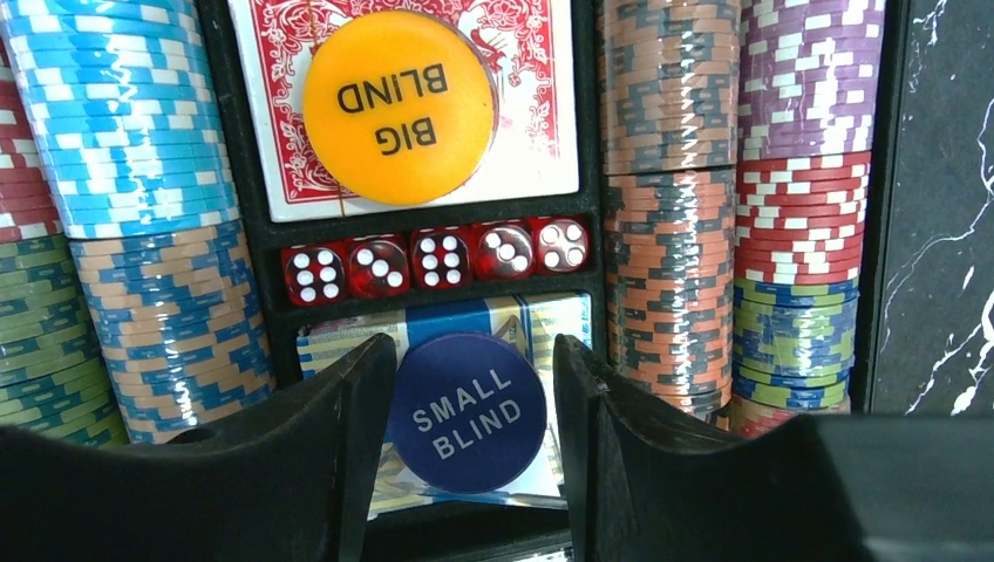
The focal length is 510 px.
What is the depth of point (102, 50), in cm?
10.8
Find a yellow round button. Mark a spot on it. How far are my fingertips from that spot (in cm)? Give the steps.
Where the fingertips would meet: at (470, 346), depth ~ 14.9 cm
Yellow round button: at (399, 84), depth ~ 13.0 cm
Ahead = object depth - fingertip depth = 13.0 - 14.9 = -1.9 cm
Right of the fingertips ~ -1.7 cm
Down from the fingertips ~ -6.9 cm
Straight-line distance = sqrt(ahead**2 + right**2 + down**2) = sqrt((-1.9)**2 + (-1.7)**2 + (-6.9)**2) = 7.4 cm
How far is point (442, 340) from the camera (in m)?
0.14
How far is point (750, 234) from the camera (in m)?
0.16
